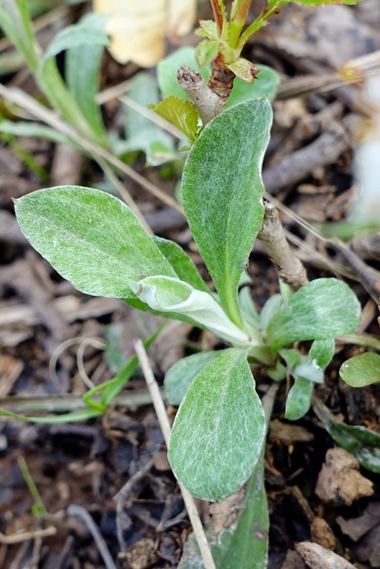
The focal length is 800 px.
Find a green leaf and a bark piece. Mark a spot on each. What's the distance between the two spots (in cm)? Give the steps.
Green leaf: at (227, 193), depth ≈ 15.3 cm
Bark piece: at (342, 479), depth ≈ 16.4 cm
Offset in the image plane ≈ 6.3 cm
Depth offset = 16.4 − 15.3 = 1.1 cm
Total distance = √(offset in the image plane² + depth offset²) = √(6.3² + 1.1²) = 6.4 cm
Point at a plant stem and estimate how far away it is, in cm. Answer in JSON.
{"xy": [280, 249], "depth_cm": 15.9}
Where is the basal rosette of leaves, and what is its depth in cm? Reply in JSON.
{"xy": [182, 293], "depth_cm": 15.6}
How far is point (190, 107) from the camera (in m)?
0.14
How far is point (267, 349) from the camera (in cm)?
17.6
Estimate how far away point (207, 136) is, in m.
0.14
